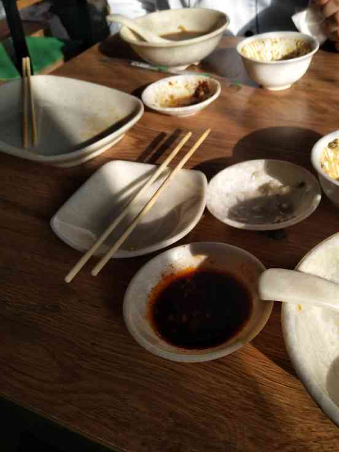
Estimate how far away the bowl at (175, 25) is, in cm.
67.0
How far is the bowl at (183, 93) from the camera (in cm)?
57.0
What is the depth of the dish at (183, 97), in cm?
57.0
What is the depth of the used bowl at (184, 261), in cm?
32.2
